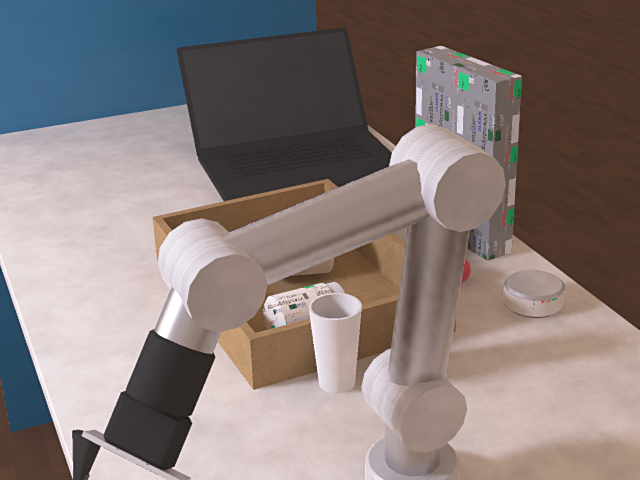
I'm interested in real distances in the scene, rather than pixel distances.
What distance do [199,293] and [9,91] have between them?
52.86 inches

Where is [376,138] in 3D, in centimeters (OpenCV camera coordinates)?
(10.9, -19.7, 210.9)

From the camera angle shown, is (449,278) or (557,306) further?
(557,306)

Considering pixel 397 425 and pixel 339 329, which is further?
pixel 339 329

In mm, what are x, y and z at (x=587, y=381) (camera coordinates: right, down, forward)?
(339, 179, 1380)

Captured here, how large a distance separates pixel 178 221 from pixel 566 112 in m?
2.888

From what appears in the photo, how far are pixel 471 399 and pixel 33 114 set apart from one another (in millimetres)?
1254

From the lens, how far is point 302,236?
102.1 centimetres

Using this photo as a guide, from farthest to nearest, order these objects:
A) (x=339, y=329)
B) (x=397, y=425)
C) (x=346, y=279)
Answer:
1. (x=346, y=279)
2. (x=339, y=329)
3. (x=397, y=425)

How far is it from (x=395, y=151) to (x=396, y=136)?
10.001ft

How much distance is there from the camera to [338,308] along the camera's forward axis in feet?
4.509

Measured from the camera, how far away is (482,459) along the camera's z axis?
1.247 m

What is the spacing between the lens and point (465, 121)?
5.342 ft

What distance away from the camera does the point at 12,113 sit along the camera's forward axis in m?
2.209

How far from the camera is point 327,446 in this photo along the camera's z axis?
127.6 centimetres

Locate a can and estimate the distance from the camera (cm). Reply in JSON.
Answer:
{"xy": [534, 293], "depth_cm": 151.2}

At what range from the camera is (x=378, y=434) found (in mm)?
1294

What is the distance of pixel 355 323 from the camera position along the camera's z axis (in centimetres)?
132.9
